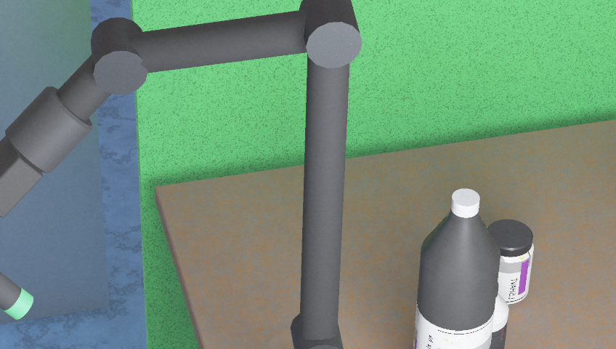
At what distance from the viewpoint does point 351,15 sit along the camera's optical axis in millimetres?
1769

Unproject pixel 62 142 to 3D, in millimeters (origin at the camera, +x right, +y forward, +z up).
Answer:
(-243, 1848, 32)

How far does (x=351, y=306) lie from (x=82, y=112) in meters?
0.595

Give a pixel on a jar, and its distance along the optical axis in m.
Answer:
(513, 258), 2.284 m

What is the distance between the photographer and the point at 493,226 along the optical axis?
2.305 metres

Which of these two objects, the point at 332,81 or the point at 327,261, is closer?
the point at 332,81

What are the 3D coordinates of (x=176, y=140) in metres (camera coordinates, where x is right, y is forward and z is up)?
(-0.178, 2.532, 0.046)

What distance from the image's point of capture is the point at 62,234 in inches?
139.20

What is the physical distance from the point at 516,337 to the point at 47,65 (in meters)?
1.287

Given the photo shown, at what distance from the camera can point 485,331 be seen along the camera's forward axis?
82.43 inches

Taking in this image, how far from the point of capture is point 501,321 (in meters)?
2.186

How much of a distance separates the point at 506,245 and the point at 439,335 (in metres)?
0.235

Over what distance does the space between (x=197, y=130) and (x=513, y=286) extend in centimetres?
50.1

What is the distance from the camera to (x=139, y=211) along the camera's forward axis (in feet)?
12.841

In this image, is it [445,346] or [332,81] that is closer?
[332,81]

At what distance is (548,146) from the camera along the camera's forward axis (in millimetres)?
2586

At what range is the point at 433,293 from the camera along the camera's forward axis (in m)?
2.054

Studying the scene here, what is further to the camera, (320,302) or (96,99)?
(320,302)
